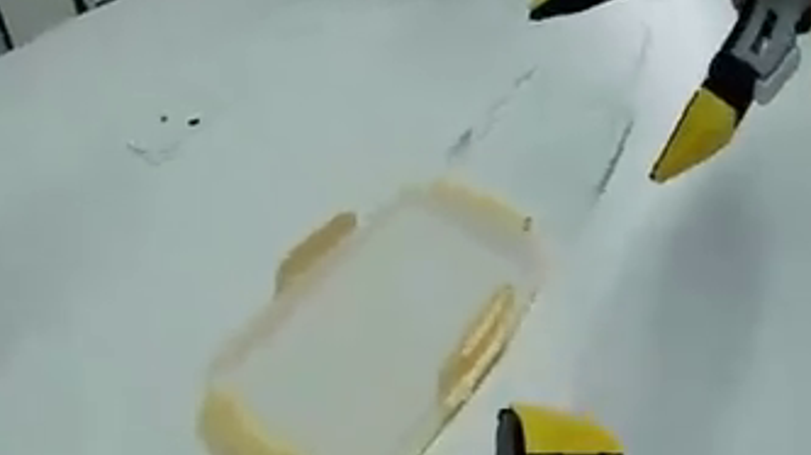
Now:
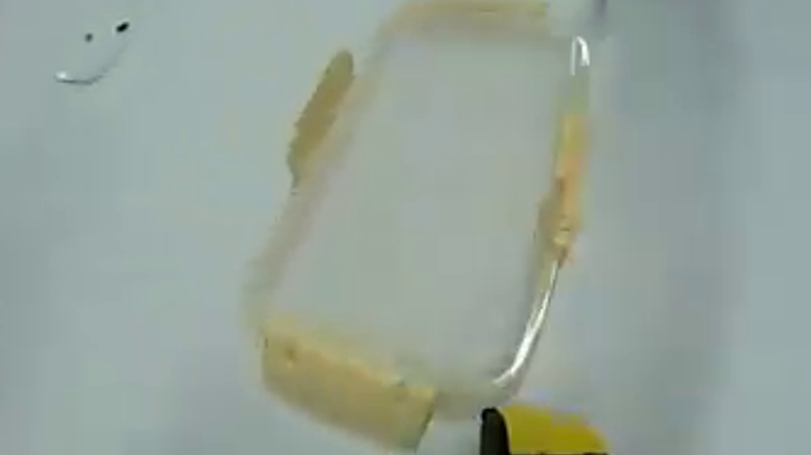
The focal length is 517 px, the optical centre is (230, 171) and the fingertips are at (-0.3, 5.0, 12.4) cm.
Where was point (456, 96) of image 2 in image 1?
[424, 269]
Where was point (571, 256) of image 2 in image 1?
[456, 418]
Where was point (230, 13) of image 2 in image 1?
[284, 141]
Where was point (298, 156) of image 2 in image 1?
[285, 273]
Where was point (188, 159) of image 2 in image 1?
[206, 247]
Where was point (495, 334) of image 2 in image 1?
out of view
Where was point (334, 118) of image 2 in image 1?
[325, 253]
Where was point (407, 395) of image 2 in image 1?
out of view
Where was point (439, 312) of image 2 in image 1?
[342, 425]
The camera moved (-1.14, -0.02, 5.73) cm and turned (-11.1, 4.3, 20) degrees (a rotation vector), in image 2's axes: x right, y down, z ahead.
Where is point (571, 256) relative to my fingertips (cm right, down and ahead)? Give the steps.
Match in image 1: (456, 418)
Lens distortion: large, but it mostly cancels out here
With the camera's turn undone = (456, 418) rotated by (11.1, -4.3, -20) degrees = (449, 225)
Parallax in x = 449 - 571 = -122 px
Pixels from centre = 449 - 230 = 219 px
Depth = (focal length * move right - pixels from centre * move ahead) / parallax = (517 * (-1.14) - 219 * 5.73) / (-122) = (-589.38 - 1254.87) / (-122) = -1844.25 / (-122) = 15.1 cm
Right of the camera ~ 12.0 cm
Down from the camera ~ 3.0 cm
Offset = (right, down, depth) - fingertips = (12.0, 3.0, 15.1) - (-0.3, 5.0, 12.4) = (12.3, -2.0, 2.7) cm
Between the fingers? no
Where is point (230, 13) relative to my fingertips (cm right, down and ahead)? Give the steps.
Match in image 1: (284, 141)
Lens distortion: too large to triangulate
Depth ~ 33.3 cm
Right of the camera ~ 0.0 cm
Down from the camera ~ -10.6 cm
Offset = (right, down, depth) - fingertips = (0.0, -10.6, 33.3) - (-0.3, 5.0, 12.4) = (0.3, -15.6, 20.9) cm
Between the fingers? no
